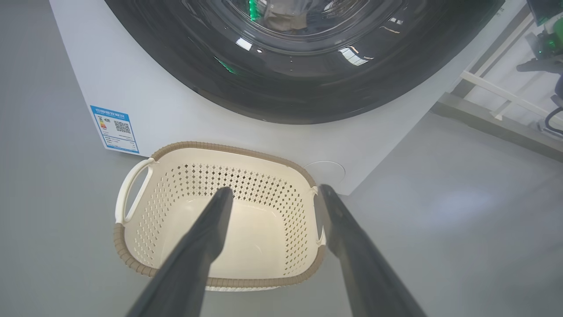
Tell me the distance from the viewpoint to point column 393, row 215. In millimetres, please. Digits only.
561
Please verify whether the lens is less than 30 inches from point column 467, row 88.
Nope.
